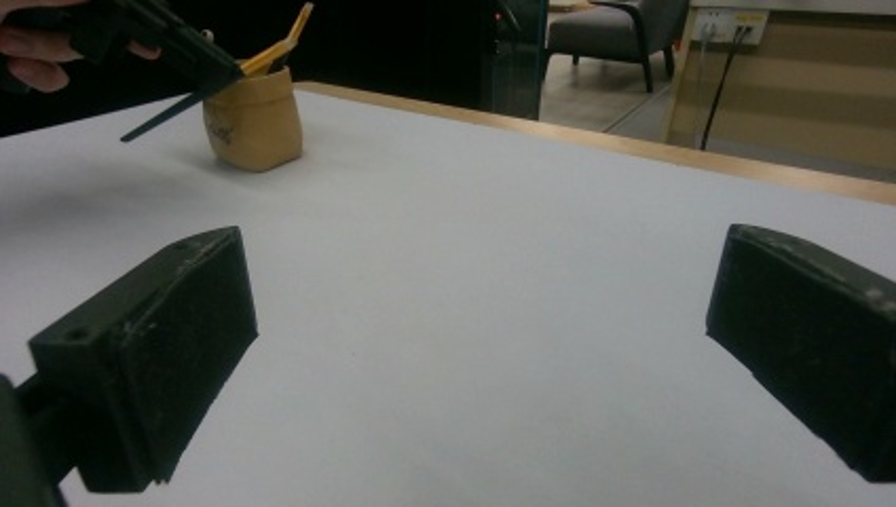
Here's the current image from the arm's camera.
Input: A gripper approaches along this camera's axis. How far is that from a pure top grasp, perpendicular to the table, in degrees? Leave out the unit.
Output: 56
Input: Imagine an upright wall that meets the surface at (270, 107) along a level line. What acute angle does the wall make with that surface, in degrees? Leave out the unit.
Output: 3
